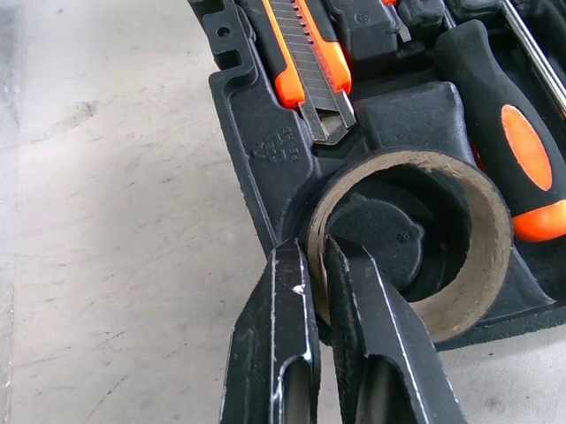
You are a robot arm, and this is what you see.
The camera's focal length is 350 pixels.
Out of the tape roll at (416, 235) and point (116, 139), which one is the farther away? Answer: point (116, 139)
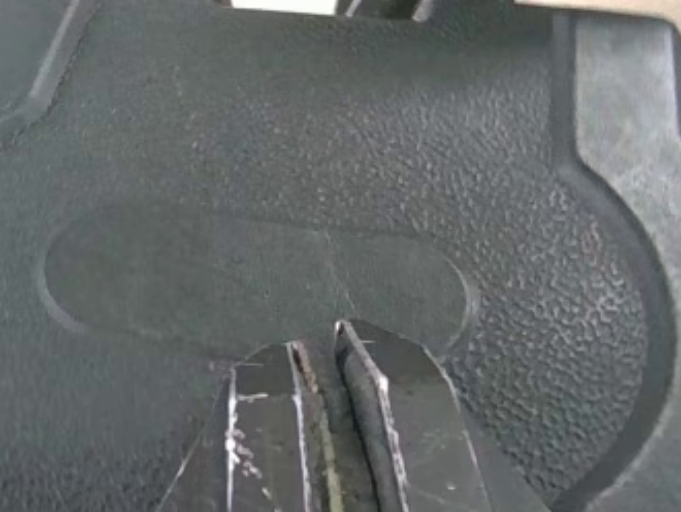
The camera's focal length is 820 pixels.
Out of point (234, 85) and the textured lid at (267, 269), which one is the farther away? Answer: point (234, 85)
